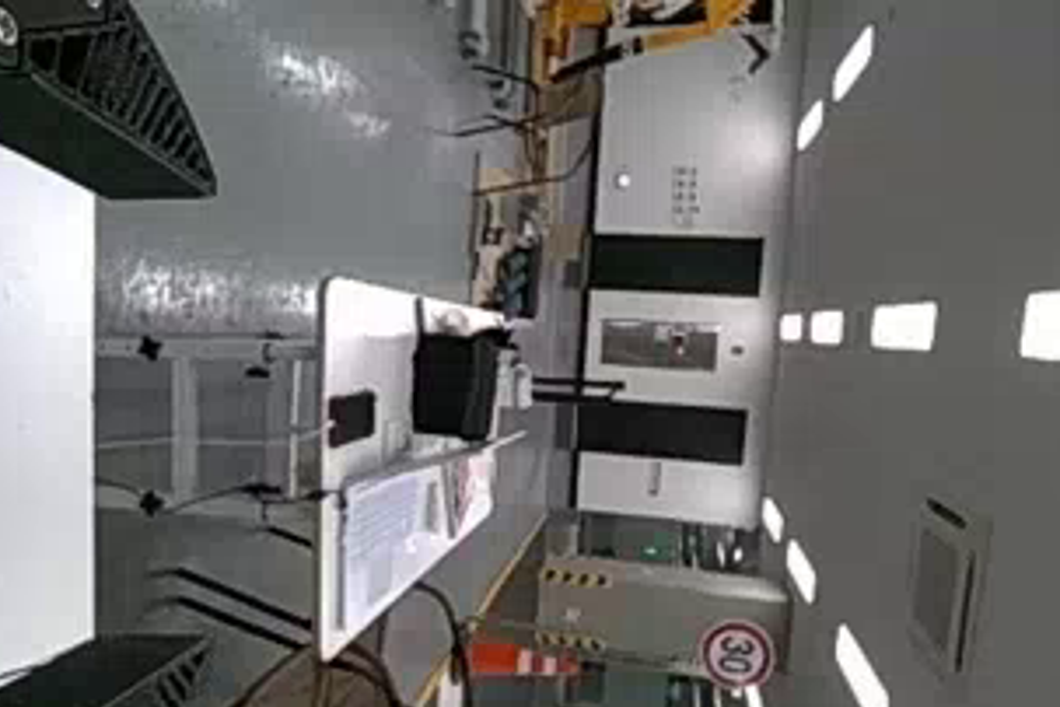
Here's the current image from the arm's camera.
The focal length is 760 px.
The width across the red-rimmed round sign works out to 0.45 meters.
